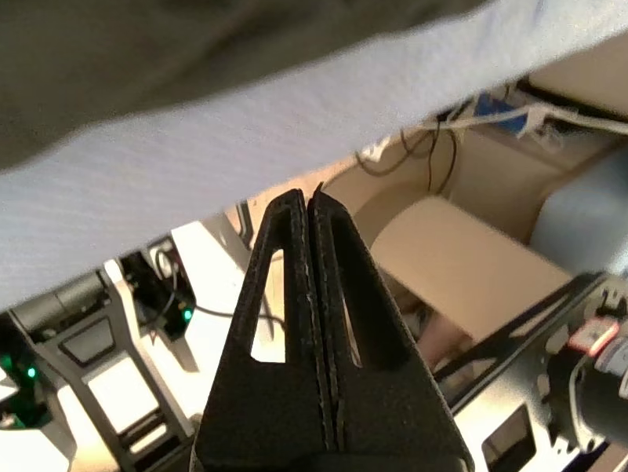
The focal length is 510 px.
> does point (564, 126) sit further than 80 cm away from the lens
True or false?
True
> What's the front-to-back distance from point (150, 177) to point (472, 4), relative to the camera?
About 3.9 cm
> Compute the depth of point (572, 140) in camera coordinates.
About 124.0 cm
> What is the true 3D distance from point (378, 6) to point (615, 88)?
About 112.2 cm
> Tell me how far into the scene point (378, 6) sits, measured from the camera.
About 21.1 cm
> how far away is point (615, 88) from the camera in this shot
About 113.2 cm
